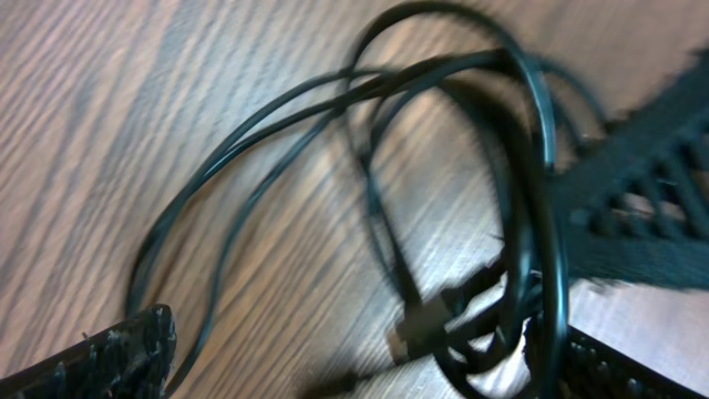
What is the depth value of the spot at [298, 90]?
20.3 centimetres
What is the depth value of the spot at [267, 50]?
19.9 centimetres
What is the depth value of the spot at [622, 243]?
7.5 centimetres
What is the depth value of the spot at [206, 328]?
20.0 centimetres
What is the depth value of the spot at [161, 355]?
8.7 centimetres
